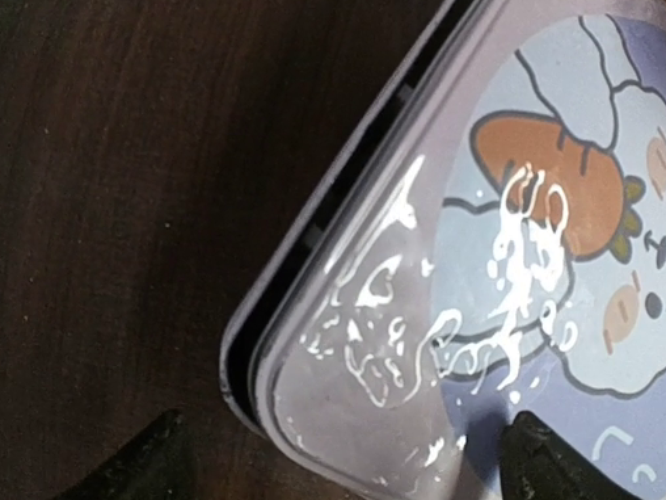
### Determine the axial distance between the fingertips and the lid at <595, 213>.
around 2.7 centimetres

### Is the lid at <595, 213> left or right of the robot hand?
right

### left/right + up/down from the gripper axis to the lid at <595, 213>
6.2 centimetres to the right and 4.6 centimetres up

